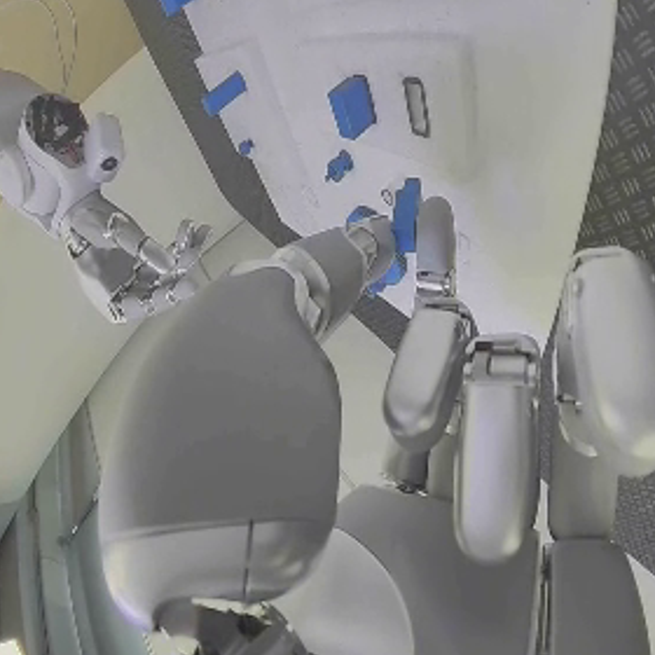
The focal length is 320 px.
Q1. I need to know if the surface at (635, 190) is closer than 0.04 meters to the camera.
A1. no

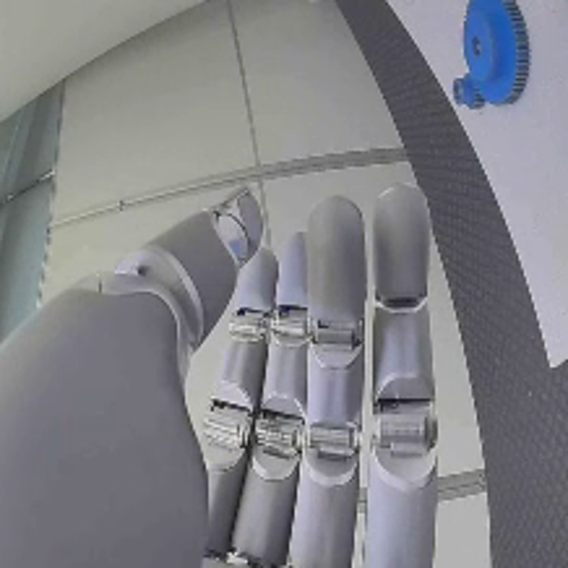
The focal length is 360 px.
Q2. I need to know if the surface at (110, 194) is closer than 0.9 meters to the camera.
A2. no

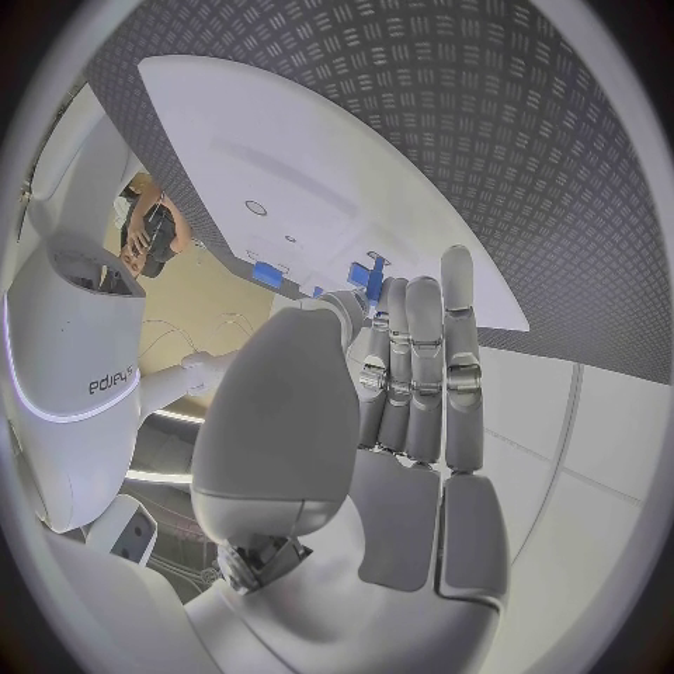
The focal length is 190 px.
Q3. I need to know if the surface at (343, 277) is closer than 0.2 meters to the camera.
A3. no

